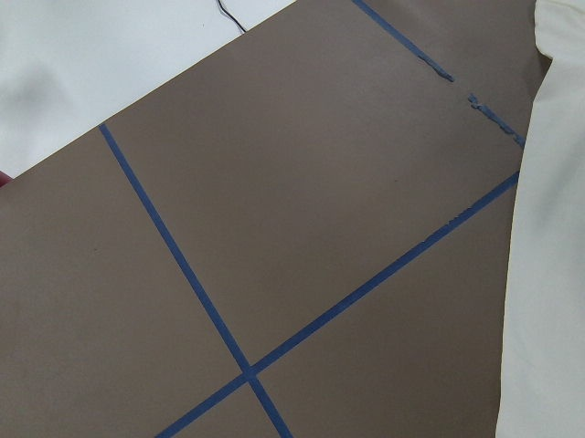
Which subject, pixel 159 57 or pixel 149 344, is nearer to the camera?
pixel 149 344

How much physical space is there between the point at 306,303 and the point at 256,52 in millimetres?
364

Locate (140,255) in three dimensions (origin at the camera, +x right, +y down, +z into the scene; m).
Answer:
(-0.182, 0.041, 0.507)

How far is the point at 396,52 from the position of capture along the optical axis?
566 millimetres

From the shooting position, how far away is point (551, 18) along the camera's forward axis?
0.55 meters

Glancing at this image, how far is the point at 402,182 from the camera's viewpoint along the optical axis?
1.622 ft

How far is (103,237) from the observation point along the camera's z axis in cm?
52.3

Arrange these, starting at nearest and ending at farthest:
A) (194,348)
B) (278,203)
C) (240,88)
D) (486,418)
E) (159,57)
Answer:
(486,418)
(194,348)
(278,203)
(240,88)
(159,57)

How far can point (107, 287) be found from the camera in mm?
497

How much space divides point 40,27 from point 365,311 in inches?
33.63

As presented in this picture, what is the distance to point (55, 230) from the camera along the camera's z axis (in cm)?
53.6

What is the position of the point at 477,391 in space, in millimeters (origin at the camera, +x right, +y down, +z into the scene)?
(175, 161, 402)

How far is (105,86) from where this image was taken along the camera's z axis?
0.76 meters

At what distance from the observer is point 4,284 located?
51.7cm

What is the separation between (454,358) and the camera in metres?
0.42

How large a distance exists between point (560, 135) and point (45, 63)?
86.6 centimetres

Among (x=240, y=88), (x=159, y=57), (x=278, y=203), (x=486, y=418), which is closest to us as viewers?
(x=486, y=418)

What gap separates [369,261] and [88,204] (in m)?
0.36

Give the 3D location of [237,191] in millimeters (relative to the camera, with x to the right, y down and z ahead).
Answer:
(-68, -37, 521)

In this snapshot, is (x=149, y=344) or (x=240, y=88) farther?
(x=240, y=88)

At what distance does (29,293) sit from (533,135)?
2.044 ft

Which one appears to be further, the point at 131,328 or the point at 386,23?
the point at 386,23

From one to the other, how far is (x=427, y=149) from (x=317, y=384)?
0.968ft
